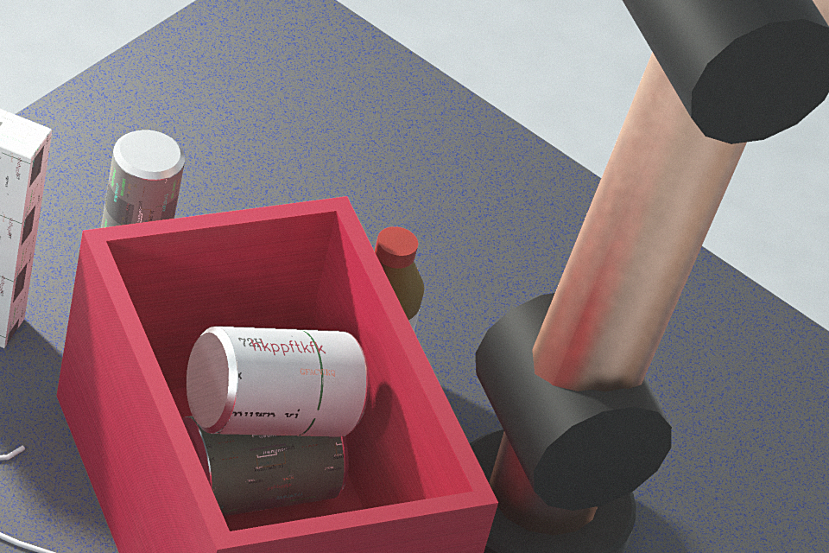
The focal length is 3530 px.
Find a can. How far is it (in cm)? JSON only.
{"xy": [277, 382], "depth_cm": 242.8}
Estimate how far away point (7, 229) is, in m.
2.537
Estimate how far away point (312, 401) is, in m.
2.443
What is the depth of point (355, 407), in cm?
246.2
